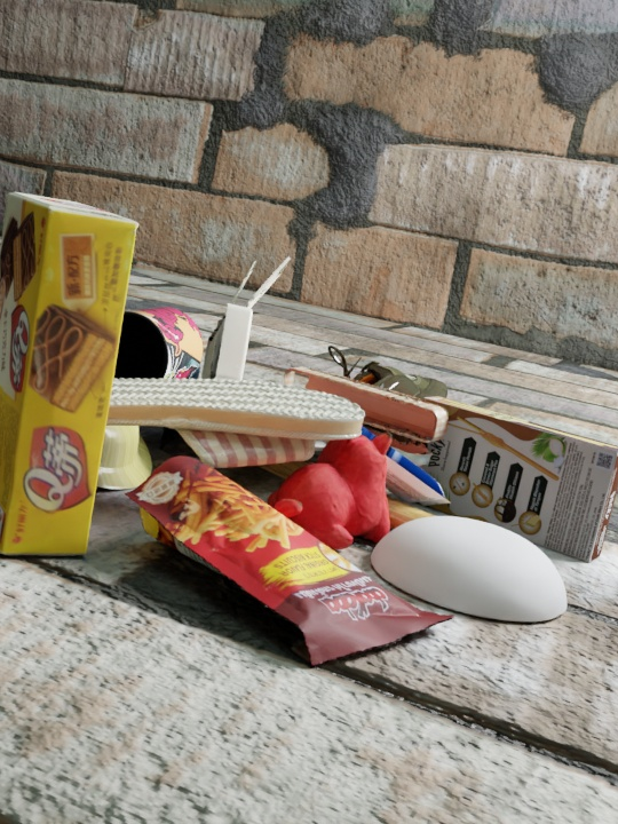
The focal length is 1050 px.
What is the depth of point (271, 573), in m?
0.680
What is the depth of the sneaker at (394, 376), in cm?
115.5
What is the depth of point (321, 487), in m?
0.798
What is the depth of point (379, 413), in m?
0.990
